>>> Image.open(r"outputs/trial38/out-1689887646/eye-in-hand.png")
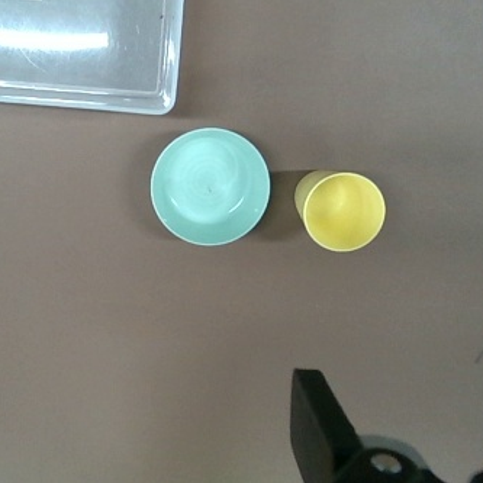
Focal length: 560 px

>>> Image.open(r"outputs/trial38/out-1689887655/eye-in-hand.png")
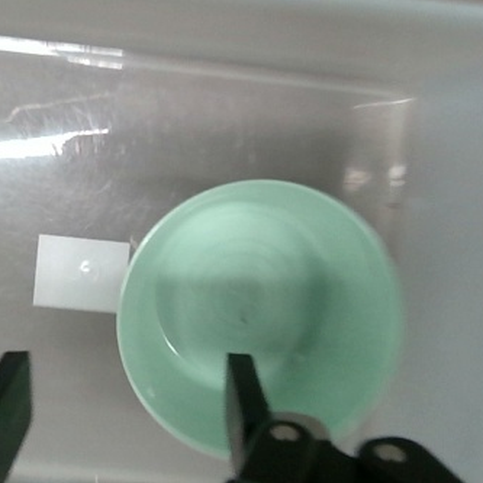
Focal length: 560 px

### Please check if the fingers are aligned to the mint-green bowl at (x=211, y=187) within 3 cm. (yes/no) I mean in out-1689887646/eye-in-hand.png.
no

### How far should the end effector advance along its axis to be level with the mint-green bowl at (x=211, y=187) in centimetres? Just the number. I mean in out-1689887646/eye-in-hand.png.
44.4

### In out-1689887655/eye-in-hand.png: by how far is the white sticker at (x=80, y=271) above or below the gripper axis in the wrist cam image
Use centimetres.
up by 1.2

